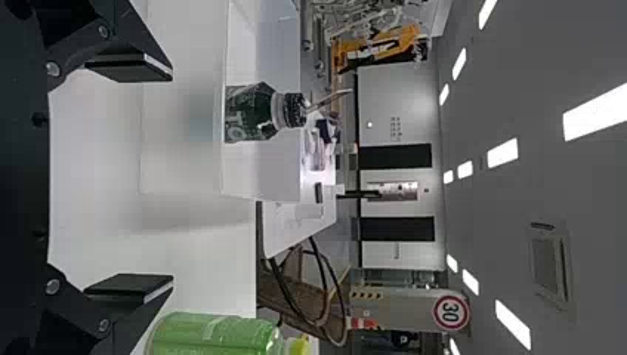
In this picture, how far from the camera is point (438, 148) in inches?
284.9
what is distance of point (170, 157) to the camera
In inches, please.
11.9
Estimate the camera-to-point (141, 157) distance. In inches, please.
12.2
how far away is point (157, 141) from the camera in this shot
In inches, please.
12.0
